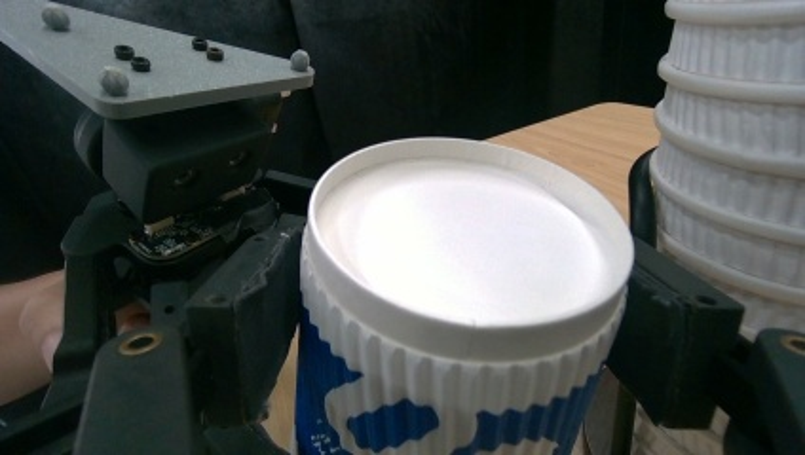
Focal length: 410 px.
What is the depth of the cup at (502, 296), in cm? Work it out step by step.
True size ≈ 5.0 cm
Endpoints: (304, 296), (623, 296)
Size in the image = 623 − 304 = 319 px
Distance from the camera = focal length × true size ÷ size in the image = 410 × 5.0 ÷ 319 = 6.4 cm
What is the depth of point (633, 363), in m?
0.075
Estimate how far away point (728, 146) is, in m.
0.091
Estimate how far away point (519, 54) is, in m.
1.358
